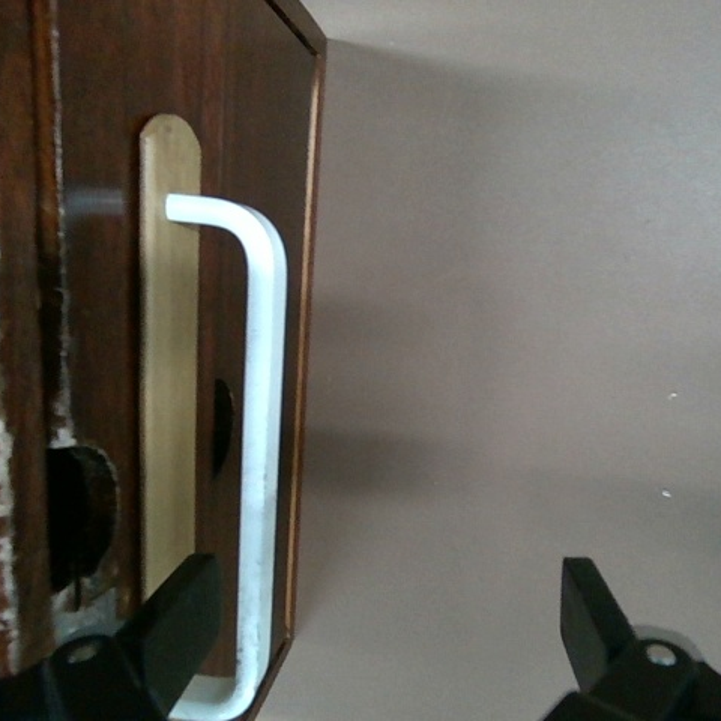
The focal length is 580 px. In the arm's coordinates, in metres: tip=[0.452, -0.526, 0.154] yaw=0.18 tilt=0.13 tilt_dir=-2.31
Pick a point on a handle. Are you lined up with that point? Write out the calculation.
Handle: pixel (209, 699)
Spot straight below the gripper: (437, 431)
Gap right in the image: about -0.064 m
Gap up in the image: about -0.050 m
Image right, in the arm's axes = (cos(yaw), sin(yaw)) = (cos(0.18), sin(0.18)) = (0.984, 0.179)
Image up, in the arm's axes = (-sin(yaw), cos(yaw)) = (-0.179, 0.984)
Move = gap right * image right + gap up * image up = -0.064 * (0.984, 0.179) + (-0.050) * (-0.179, 0.984) = (-0.054, -0.061) m
New position = tip + move = (0.452, -0.526) + (-0.054, -0.061) = (0.398, -0.587) m
Distance to move = sqrt((-0.054)^2 + (-0.061)^2) = 0.081 m
Lined up (within 0.02 m)? 0.081 >= 0.02, so no
